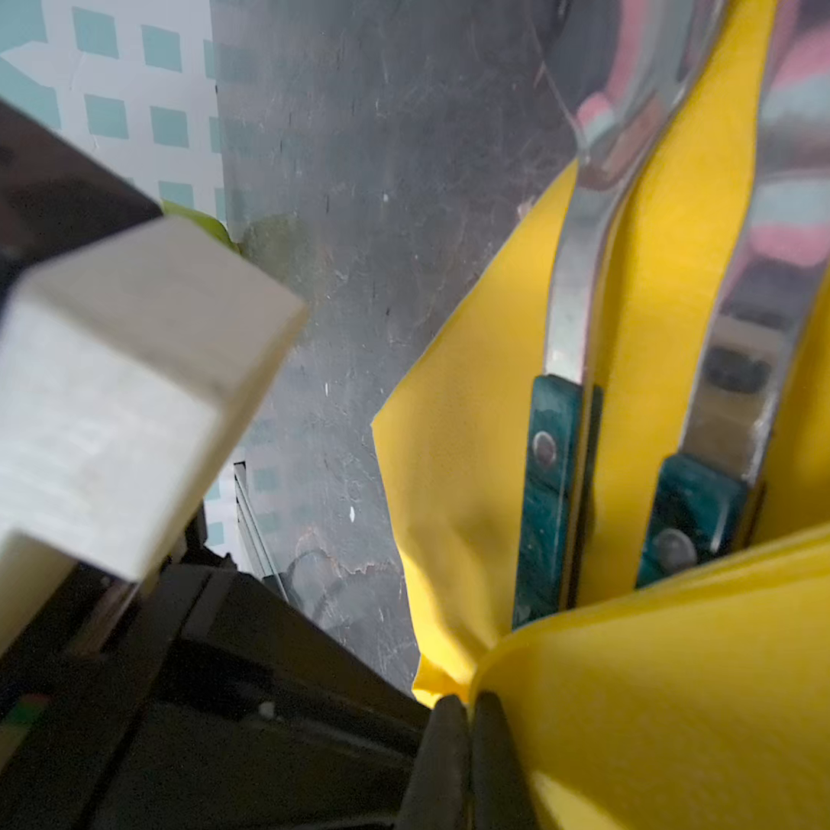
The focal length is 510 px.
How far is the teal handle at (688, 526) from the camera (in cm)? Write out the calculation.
Actual size ≈ 1.1 cm
Opposite edges: (650, 518), (732, 537)
Size in the image = √((732 − 650)² + (537 − 518)²) = 84 px
Depth = focal length × actual size ÷ size in the image = 510 × 1.1 ÷ 84 = 6.7 cm
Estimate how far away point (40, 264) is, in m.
0.046
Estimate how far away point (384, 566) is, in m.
0.212
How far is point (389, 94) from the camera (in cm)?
16.0
